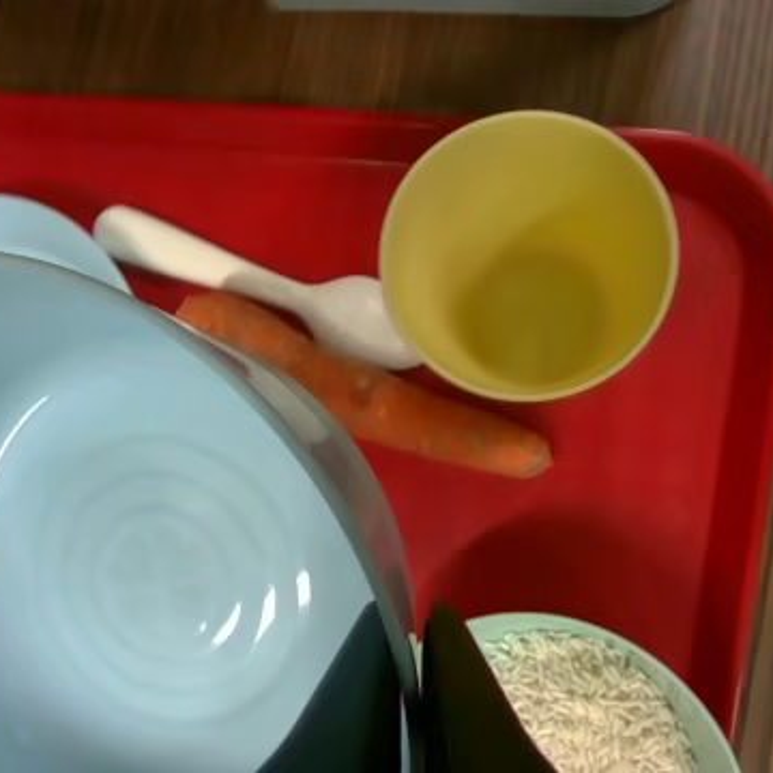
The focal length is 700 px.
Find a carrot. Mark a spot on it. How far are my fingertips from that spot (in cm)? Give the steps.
Where the fingertips would meet: at (411, 635), depth ≈ 9.5 cm
Carrot: at (385, 409), depth ≈ 24.4 cm
Forward = object depth − fingertip depth = 24.4 − 9.5 = 14.9 cm
Right of the fingertips ≈ -1.0 cm
Down from the fingertips ≈ -2.7 cm
Straight-line distance = √(forward² + right² + down²) = √(14.9² + (-1.0)² + (-2.7)²) = 15.2 cm
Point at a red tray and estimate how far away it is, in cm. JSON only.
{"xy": [615, 544], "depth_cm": 24.9}
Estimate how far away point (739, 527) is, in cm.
23.1
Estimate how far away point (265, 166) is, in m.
0.291
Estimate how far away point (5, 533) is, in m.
0.132
